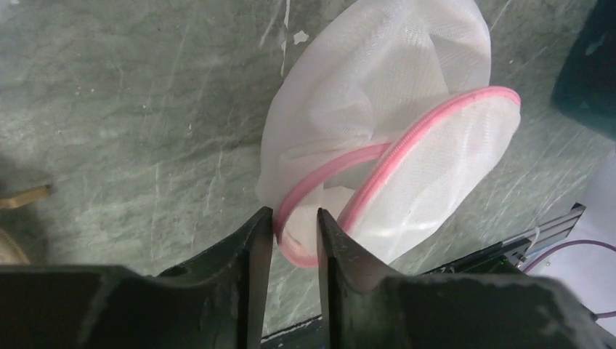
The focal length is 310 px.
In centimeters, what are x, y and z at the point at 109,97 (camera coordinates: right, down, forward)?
(-8.7, -3.5, 13.6)

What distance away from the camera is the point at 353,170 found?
0.144 metres

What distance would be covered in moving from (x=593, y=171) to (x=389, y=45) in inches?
22.76

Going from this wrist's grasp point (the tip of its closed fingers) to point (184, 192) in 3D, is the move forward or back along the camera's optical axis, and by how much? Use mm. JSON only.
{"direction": "forward", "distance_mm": 27}

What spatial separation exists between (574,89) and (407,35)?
0.902 feet

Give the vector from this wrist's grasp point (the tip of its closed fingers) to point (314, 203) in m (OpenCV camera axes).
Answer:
(0.009, -0.004, 0.002)

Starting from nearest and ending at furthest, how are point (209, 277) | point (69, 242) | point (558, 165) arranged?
point (209, 277), point (69, 242), point (558, 165)

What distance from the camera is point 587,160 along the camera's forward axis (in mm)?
475

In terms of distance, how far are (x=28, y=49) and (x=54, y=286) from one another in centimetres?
12.9

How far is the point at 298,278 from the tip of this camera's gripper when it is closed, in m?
0.138

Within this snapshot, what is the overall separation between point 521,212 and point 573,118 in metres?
0.169

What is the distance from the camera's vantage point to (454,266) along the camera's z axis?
0.419 metres

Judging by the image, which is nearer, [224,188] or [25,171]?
[25,171]

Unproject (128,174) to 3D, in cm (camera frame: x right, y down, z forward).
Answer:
(-9.0, -0.1, 15.6)

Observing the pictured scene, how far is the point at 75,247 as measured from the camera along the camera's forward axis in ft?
0.531

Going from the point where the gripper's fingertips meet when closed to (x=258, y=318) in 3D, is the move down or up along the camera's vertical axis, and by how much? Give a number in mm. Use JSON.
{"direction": "down", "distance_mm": 32}

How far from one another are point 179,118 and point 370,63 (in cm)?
9.6

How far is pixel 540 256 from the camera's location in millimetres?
597

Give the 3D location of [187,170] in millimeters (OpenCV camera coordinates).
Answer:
(-65, -3, 171)

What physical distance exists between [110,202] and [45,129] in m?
0.045

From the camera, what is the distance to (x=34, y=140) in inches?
5.16

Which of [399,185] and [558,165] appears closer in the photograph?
[399,185]

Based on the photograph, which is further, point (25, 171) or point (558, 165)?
point (558, 165)

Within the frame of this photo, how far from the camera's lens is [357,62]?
13.8cm

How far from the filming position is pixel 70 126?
135 millimetres

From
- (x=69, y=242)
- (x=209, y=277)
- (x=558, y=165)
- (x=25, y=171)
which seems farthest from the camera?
(x=558, y=165)

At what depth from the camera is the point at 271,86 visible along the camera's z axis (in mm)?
170
